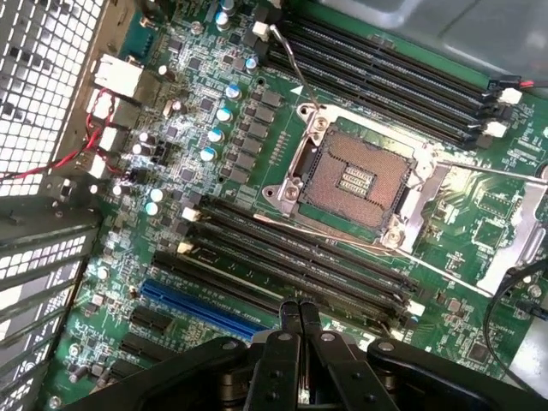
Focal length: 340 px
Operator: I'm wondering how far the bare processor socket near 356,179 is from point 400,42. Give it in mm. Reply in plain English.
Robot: distance from point 400,42 to the bare processor socket near 356,179 is roughly 88 mm
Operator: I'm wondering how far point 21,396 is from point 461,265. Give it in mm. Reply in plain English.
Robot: distance from point 461,265 to point 21,396 is roughly 293 mm
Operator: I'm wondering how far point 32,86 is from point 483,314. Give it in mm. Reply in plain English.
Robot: distance from point 483,314 to point 32,86 is roughly 282 mm
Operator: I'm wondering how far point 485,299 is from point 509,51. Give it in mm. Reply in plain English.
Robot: distance from point 509,51 to point 485,299 is roughly 148 mm
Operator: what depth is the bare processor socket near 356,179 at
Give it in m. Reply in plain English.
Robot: In this image, the depth of the bare processor socket near 356,179 is roughly 0.212 m.
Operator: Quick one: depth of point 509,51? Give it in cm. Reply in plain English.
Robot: Point 509,51 appears at a camera distance of 17.7 cm.
